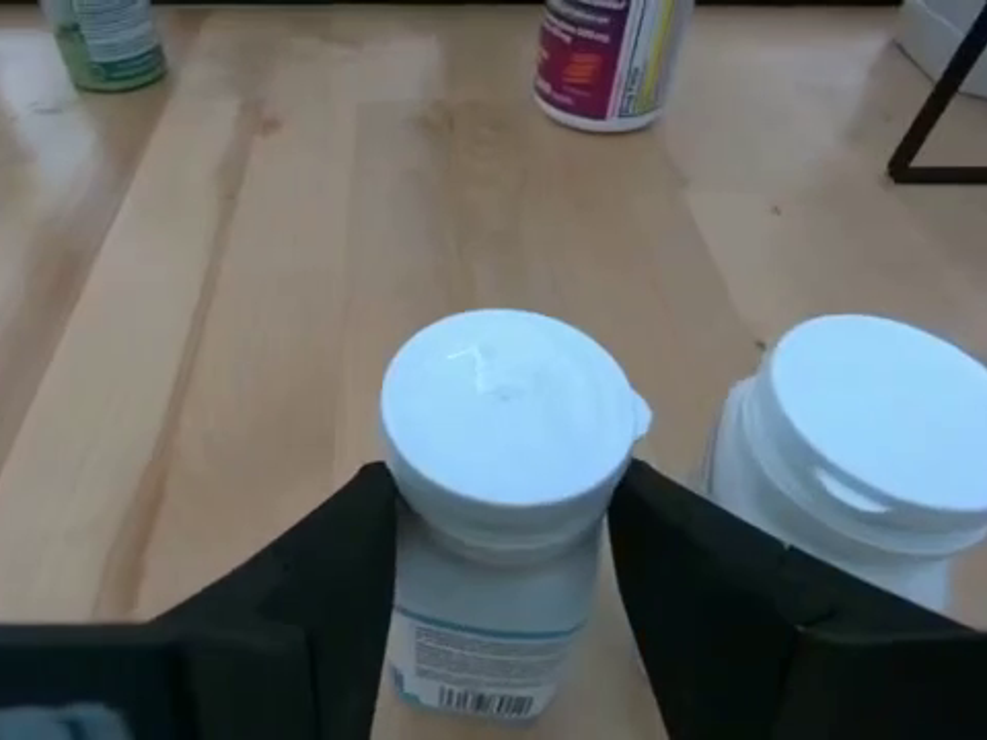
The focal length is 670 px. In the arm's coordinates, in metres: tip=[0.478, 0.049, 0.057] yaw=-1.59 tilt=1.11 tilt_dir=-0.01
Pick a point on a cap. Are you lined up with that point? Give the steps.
Cap: at (508, 412)
Where the gripper would land, going straight down: (498, 488)
Gap right in the picture ≈ 0.001 m
Gap up in the picture ≈ 0.004 m
Picture right, in the arm's axes = (cos(yaw), sin(yaw)) = (cos(-1.59), sin(-1.59)) = (-0.019, -1.000)
Picture up, in the arm's axes = (-sin(yaw), cos(yaw)) = (1.000, -0.019)
Move = gap right × picture right + gap up × picture up = 0.001 × (-0.019, -1.000) + 0.004 × (1.000, -0.019) = (0.004, -0.001) m
Target = tip + move = (0.478, 0.049) + (0.004, -0.001) = (0.482, 0.048) m
Length of the move = √(0.004² + (-0.001)²) = 0.004 m
Lined up (within 0.02 m)? 0.004 < 0.02, so yes
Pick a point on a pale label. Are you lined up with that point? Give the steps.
Pale label: at (486, 658)
Where the gripper would land, going straight down: (498, 488)
Gap right in the picture ≈ -0.002 m
Gap up in the picture ≈ -0.018 m
Picture right, in the arm's axes = (cos(yaw), sin(yaw)) = (cos(-1.59), sin(-1.59)) = (-0.019, -1.000)
Picture up, in the arm's axes = (-sin(yaw), cos(yaw)) = (1.000, -0.019)
Move = gap right × picture right + gap up × picture up = -0.002 × (-0.019, -1.000) + (-0.018) × (1.000, -0.019) = (-0.018, 0.002) m
Target = tip + move = (0.478, 0.049) + (-0.018, 0.002) = (0.460, 0.051) m
Length of the move = √((-0.018)² + 0.002²) = 0.018 m
Lined up (within 0.02 m)? 0.018 < 0.02, so yes
